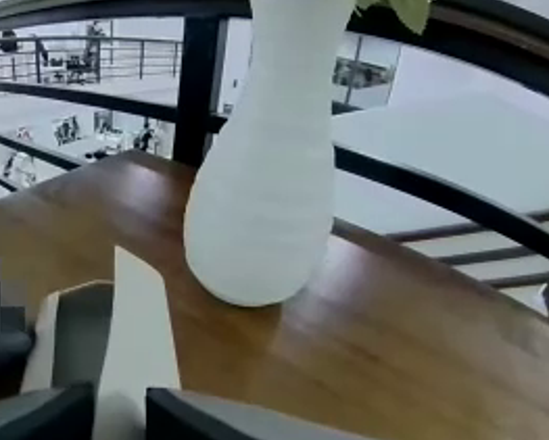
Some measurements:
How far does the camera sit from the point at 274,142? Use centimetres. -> 18.4
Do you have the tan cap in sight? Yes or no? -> no
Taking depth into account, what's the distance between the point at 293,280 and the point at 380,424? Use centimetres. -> 10.4
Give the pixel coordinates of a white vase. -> 266,161
